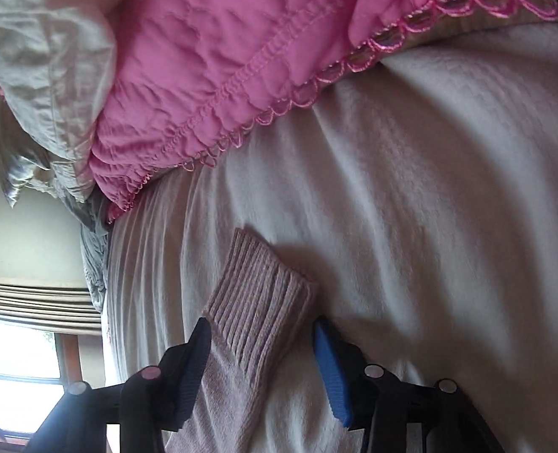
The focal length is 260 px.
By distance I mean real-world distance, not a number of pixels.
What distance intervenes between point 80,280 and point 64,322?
32.8 centimetres

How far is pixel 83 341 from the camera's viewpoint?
1401 millimetres

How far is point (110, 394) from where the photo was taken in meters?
0.06

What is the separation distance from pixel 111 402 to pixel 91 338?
82.64 inches

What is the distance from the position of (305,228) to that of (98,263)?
93.9 cm

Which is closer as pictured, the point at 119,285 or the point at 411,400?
the point at 411,400

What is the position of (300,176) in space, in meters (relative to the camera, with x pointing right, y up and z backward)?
(0.012, 0.028, -0.144)

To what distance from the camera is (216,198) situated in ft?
0.70

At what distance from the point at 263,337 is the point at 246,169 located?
11.8 cm

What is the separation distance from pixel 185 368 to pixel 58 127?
0.24 metres

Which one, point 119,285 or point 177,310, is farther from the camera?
point 119,285

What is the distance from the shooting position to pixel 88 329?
1.32 m

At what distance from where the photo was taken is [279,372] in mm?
125

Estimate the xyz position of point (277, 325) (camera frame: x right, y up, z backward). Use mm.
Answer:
(-1, -50, -125)

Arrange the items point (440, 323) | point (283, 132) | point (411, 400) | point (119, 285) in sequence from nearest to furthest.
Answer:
point (411, 400) < point (440, 323) < point (283, 132) < point (119, 285)

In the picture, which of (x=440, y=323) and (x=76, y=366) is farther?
(x=76, y=366)

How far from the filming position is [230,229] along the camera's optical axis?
0.19 meters

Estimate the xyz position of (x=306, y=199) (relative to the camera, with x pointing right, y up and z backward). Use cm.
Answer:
(1.4, 1.4, -13.8)

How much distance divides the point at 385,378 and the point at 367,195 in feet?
0.25

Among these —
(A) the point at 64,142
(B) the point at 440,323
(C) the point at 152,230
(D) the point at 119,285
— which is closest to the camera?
(B) the point at 440,323

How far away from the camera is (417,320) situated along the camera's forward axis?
8.6cm

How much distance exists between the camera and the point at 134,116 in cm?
17.1

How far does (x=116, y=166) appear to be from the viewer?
0.28 metres
